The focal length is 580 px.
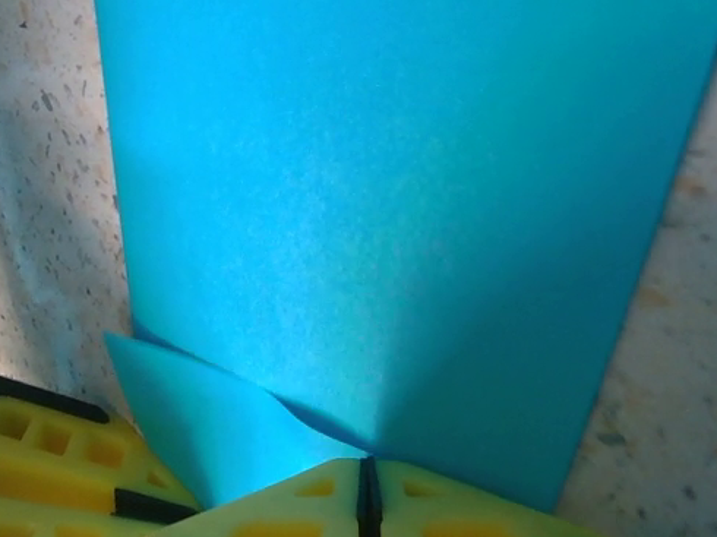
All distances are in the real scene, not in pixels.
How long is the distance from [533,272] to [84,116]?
0.324ft

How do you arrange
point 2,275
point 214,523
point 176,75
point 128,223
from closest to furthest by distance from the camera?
point 214,523 < point 176,75 < point 128,223 < point 2,275

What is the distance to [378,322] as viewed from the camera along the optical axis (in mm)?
85

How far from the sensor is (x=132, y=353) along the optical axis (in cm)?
13.3

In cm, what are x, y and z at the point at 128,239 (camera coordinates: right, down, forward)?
(-4.9, -0.6, 12.2)

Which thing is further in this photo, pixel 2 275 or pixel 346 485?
pixel 2 275

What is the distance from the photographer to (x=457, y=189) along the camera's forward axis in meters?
0.071

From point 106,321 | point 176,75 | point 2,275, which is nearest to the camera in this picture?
point 176,75

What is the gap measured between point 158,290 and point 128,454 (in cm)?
4.8

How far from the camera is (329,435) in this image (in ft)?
0.328

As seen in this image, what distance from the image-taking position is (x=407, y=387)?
0.085m

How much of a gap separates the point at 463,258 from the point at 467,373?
0.054 feet

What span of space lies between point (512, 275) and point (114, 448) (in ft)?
0.383

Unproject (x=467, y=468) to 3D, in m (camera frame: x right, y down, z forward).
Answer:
(0.016, 0.029, 0.083)

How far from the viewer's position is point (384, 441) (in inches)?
3.62

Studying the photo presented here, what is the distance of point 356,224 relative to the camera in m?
0.082

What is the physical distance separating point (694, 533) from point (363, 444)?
0.159 ft

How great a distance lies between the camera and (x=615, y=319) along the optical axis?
0.209 ft

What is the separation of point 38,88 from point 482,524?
0.415 feet

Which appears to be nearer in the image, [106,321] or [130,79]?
[130,79]

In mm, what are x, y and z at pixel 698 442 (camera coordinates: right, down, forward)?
(38, 19, 62)

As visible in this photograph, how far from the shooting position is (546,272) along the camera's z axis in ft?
0.220

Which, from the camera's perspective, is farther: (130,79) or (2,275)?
(2,275)
